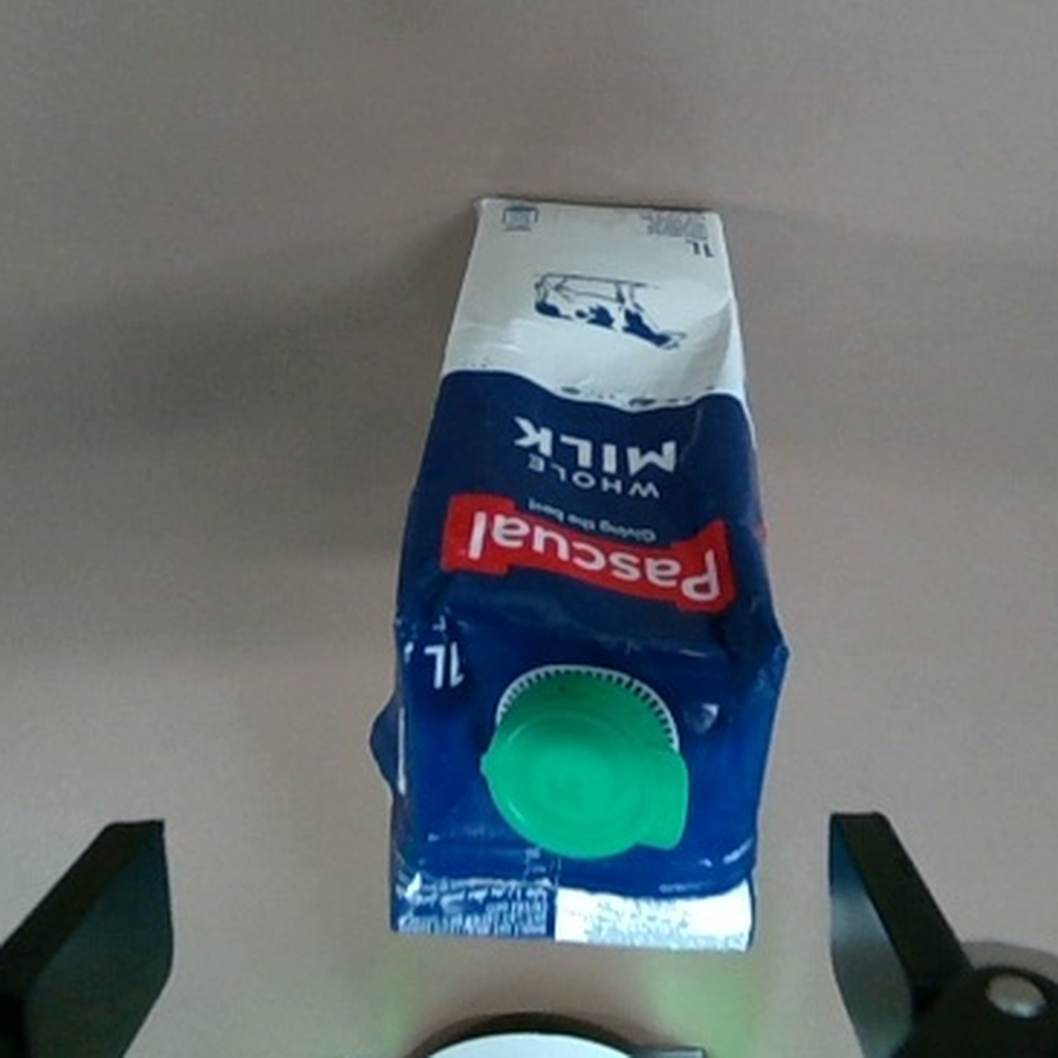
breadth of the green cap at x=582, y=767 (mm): 35
